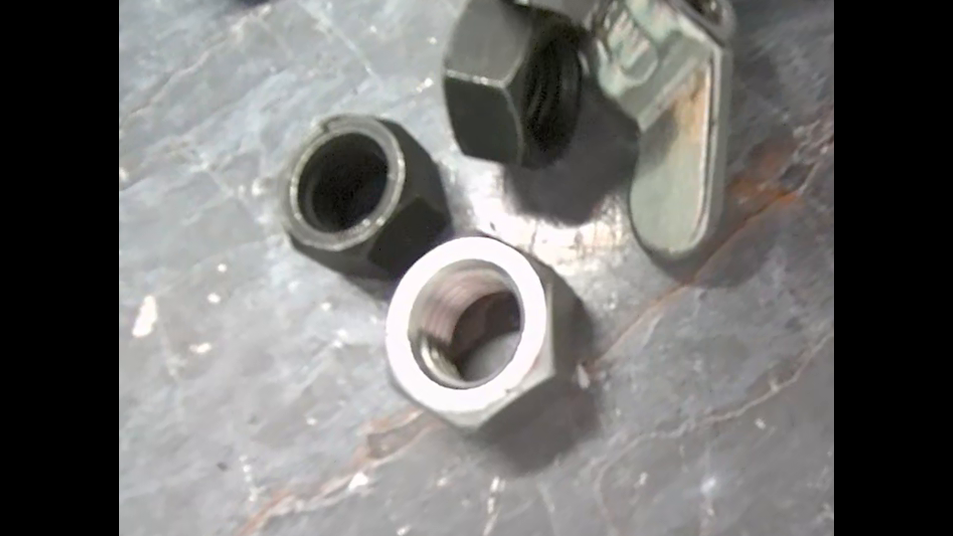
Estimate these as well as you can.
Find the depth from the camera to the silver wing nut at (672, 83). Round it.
Roughly 9 centimeters.
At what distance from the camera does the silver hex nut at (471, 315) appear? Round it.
The camera is 10 centimeters from the silver hex nut at (471, 315).
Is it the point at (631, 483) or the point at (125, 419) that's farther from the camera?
It would be the point at (125, 419).
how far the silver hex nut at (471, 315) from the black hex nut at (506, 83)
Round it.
Close to 3 centimeters.
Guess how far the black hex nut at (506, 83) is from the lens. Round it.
It's about 9 centimeters away.
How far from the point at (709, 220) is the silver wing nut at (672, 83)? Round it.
2 centimeters
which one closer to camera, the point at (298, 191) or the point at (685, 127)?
Looks like the point at (685, 127).
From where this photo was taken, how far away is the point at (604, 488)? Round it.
Estimated at 9 centimeters.
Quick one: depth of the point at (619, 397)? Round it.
The depth is 9 centimeters.
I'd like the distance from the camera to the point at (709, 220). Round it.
Maybe 9 centimeters.
